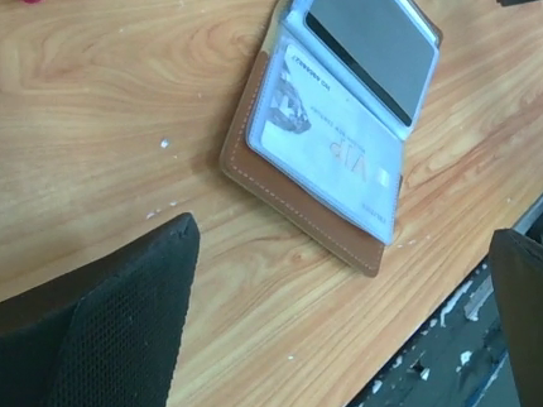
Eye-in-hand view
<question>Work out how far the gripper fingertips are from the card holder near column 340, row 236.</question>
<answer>Estimated at 9.6 centimetres.</answer>
